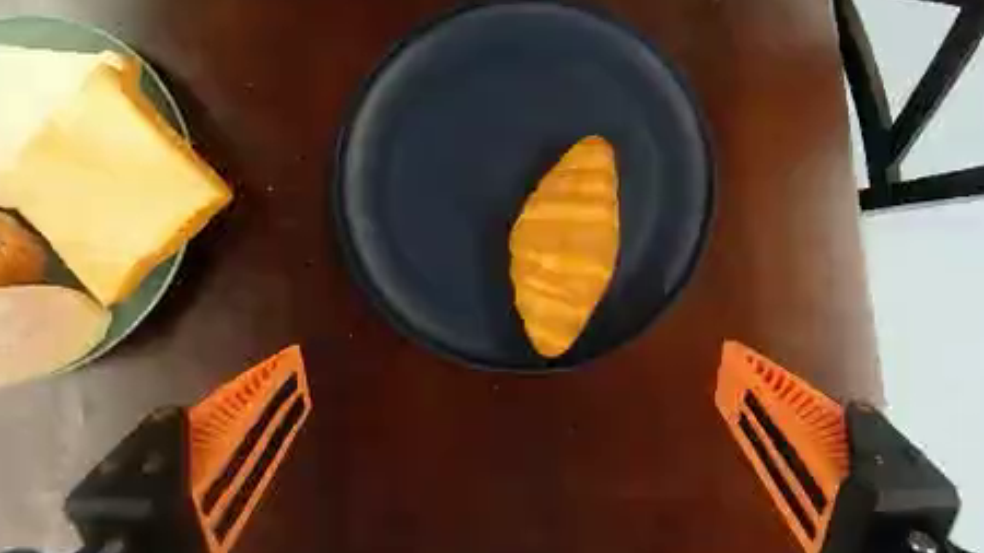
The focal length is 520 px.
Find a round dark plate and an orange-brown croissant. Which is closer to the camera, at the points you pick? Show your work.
Round dark plate: at (412, 169), depth ≈ 36.6 cm
Orange-brown croissant: at (567, 250), depth ≈ 32.0 cm
Depths: 32.0 < 36.6
Answer: orange-brown croissant
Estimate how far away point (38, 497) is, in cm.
36.6
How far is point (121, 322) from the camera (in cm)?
35.8
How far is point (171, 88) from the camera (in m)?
0.379
